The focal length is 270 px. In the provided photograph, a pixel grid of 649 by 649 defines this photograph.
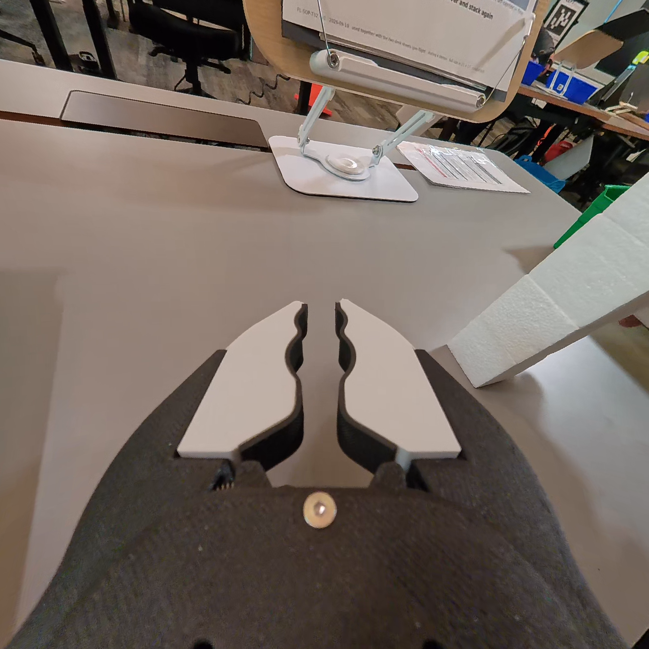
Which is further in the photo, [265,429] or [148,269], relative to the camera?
[148,269]

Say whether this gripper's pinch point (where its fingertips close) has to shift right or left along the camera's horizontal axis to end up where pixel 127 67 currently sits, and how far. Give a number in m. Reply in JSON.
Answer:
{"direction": "left", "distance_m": 1.560}

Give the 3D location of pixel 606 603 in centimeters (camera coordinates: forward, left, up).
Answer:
(17.4, -18.0, -17.8)

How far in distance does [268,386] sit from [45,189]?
1.116ft

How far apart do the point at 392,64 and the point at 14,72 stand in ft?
1.644

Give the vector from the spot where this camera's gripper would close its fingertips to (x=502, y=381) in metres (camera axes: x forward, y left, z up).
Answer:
(0.119, -0.173, -0.065)

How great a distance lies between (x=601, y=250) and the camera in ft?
0.515

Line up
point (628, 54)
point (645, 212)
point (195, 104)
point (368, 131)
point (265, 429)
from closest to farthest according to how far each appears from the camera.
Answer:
point (265, 429)
point (645, 212)
point (195, 104)
point (368, 131)
point (628, 54)

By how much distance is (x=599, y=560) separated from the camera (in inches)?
7.39

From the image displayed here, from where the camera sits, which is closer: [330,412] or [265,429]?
[265,429]

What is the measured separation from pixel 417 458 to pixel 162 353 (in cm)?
19.3

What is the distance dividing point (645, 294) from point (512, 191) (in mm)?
567

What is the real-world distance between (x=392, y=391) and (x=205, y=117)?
1.760 ft

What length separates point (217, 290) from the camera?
0.242 metres

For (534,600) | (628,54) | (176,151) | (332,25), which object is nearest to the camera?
(534,600)

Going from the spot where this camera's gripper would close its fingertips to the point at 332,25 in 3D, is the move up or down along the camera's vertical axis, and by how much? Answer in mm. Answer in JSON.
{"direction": "up", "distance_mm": 262}

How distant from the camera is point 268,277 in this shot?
26.6 centimetres

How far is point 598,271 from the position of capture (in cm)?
16.0

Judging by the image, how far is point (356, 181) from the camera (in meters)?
0.428

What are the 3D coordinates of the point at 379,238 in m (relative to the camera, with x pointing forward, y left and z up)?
(0.356, -0.072, 0.113)

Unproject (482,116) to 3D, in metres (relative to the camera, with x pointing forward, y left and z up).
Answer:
(0.351, -0.204, 0.268)

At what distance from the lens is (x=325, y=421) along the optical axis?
19.8 cm

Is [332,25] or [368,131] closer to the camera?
[332,25]

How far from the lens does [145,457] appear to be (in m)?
0.063

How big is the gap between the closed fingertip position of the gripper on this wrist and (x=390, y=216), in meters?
0.310

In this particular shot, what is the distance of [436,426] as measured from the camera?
0.227 feet

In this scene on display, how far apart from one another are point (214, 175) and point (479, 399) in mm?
390
